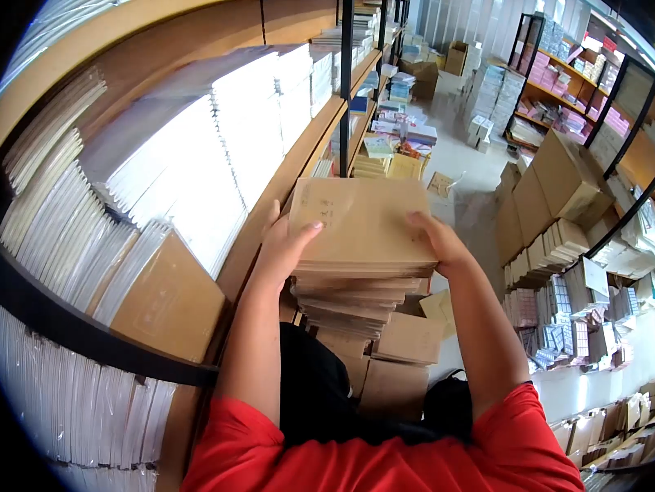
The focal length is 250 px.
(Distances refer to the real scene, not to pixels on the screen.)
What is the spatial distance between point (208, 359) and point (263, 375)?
10.6 centimetres

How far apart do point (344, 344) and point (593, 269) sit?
1268 mm

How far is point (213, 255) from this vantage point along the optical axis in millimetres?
395

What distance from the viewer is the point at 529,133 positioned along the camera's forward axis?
5.409 feet

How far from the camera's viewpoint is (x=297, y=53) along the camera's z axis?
44.4 centimetres

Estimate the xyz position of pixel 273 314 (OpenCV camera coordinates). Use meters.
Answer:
(-0.082, 0.102, 0.363)

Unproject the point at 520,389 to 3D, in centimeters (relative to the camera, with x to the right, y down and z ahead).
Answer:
(26.1, 21.0, 23.1)

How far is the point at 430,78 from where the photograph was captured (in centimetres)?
211.2

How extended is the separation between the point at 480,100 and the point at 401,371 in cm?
226.7

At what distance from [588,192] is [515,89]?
1.439 m

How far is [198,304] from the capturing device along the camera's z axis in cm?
30.7

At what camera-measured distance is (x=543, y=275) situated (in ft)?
3.213

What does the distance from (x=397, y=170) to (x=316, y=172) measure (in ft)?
2.409

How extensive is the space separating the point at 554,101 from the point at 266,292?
295.1 cm

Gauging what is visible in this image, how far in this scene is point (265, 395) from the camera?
0.308 m

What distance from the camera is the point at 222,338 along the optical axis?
1.212ft

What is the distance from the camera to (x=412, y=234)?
414 millimetres

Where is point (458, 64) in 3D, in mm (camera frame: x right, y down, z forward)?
(1950, -2809, 2751)
